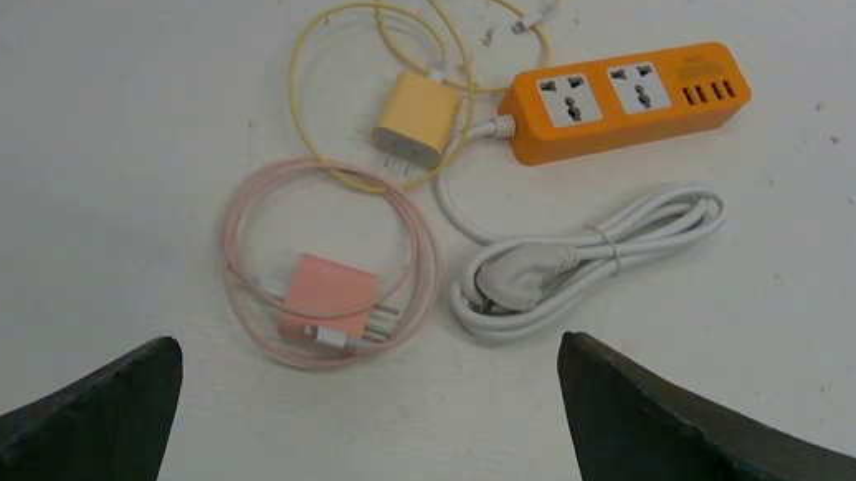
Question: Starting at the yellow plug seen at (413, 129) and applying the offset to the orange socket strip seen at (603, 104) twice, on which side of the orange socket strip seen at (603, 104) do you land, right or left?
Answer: right

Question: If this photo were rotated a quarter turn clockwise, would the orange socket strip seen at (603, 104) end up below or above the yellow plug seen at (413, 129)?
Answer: below

